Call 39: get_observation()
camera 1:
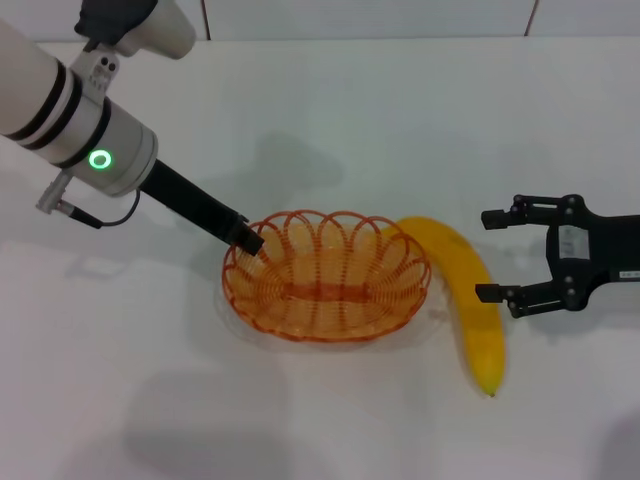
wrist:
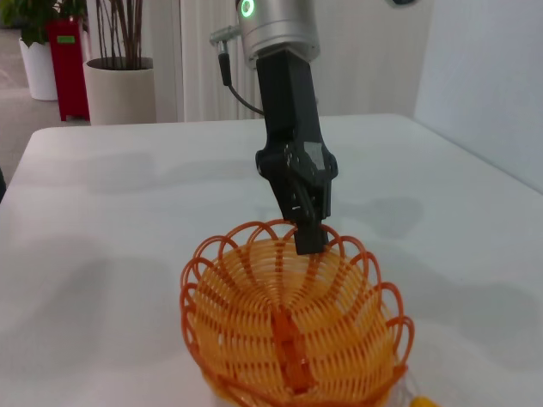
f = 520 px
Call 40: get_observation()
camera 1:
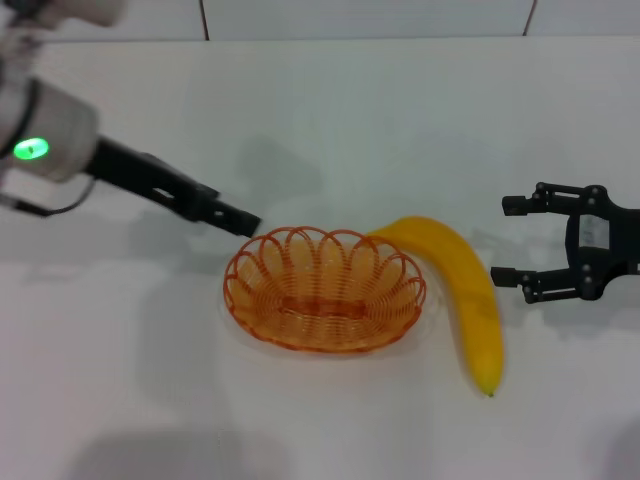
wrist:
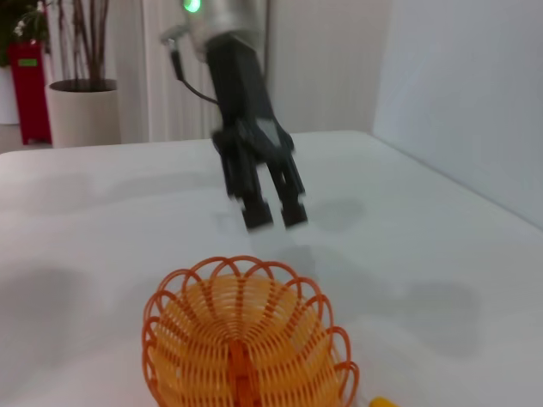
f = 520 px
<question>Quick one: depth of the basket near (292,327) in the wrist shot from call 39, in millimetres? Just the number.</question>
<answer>348</answer>
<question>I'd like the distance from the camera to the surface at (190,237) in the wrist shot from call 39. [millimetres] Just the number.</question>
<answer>501</answer>
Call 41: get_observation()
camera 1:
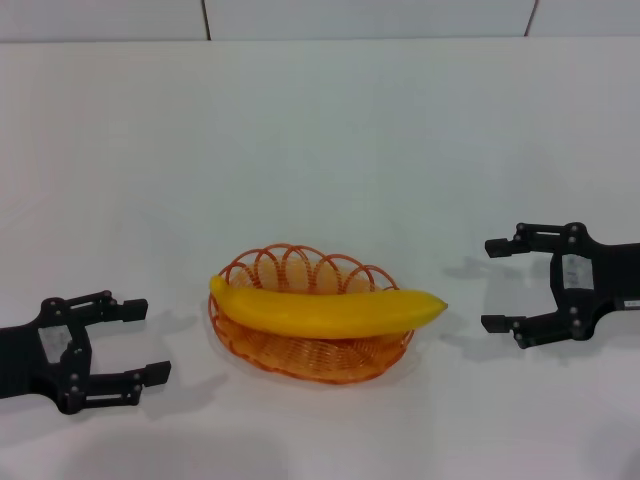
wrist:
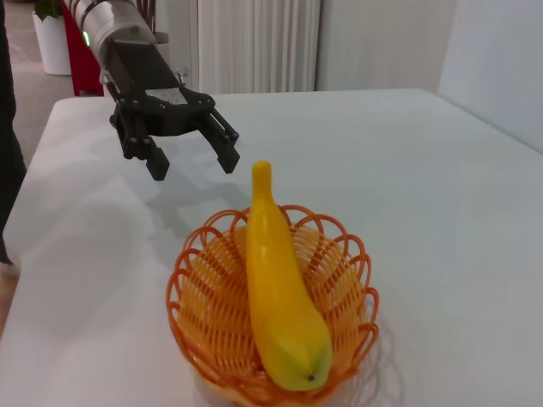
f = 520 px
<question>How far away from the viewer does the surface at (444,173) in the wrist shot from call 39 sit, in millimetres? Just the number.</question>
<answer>671</answer>
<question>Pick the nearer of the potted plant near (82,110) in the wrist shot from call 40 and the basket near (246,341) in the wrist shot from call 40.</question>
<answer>basket</answer>
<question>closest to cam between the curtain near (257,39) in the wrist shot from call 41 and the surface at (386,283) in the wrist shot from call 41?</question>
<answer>surface at (386,283) in the wrist shot from call 41</answer>
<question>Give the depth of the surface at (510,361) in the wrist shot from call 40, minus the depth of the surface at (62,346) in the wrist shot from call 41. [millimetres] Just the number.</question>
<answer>53</answer>
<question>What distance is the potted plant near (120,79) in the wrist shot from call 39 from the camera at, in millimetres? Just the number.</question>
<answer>2194</answer>
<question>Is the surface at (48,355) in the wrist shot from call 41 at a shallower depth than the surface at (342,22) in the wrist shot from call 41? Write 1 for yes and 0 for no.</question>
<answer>1</answer>
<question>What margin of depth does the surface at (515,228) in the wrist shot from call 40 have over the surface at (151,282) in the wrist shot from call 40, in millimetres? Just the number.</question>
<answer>123</answer>
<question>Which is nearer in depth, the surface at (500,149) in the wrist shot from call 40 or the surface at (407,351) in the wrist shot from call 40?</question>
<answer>surface at (407,351) in the wrist shot from call 40</answer>
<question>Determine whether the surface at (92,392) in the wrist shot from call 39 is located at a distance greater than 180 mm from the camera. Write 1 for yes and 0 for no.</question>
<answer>1</answer>
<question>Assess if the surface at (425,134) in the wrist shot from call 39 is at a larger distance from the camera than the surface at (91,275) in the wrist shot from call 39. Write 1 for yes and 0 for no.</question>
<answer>1</answer>
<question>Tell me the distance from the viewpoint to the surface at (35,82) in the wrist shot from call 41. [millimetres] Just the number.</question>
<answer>3134</answer>
